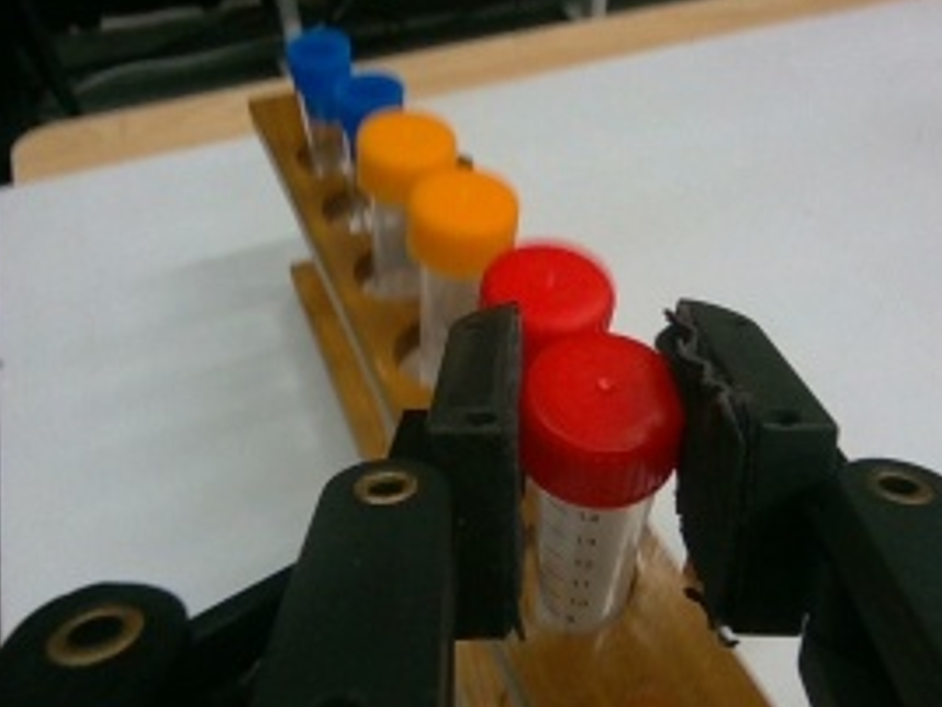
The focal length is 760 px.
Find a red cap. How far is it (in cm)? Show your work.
Position in the image: (600, 404)
Endpoints: (602, 334), (602, 505)
Apparent size = 505 - 334 = 171 px
Real size ~ 2.1 cm
Depth = focal length * real size / apparent size = 760 * 2.1 / 171 = 9.3 cm
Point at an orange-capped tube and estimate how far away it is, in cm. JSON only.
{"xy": [460, 208], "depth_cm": 14.4}
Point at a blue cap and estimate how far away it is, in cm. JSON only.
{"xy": [372, 89], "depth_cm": 18.3}
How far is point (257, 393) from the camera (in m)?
0.274
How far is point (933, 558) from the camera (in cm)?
6.1
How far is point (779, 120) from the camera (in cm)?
42.0
